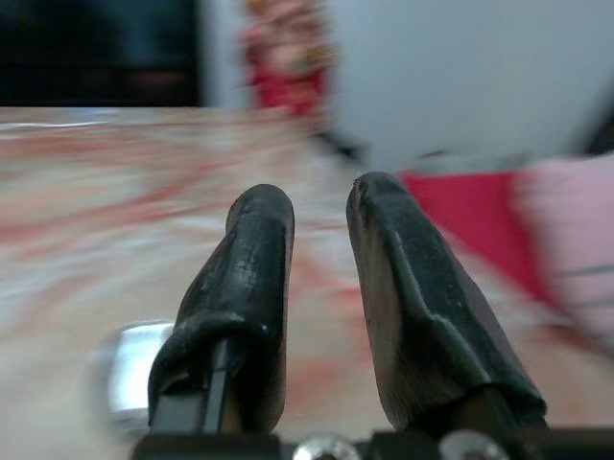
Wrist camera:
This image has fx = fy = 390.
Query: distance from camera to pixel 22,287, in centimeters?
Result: It's 26.5 centimeters away.
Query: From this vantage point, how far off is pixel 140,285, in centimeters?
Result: Roughly 28.1 centimeters.
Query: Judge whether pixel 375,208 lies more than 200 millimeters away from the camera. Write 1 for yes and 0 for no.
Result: 0
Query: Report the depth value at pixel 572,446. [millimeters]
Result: 58 millimeters or so.
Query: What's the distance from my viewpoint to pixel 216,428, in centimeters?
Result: It's 6.7 centimeters away.
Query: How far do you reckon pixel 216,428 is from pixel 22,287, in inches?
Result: Around 10.6 inches, point to point.
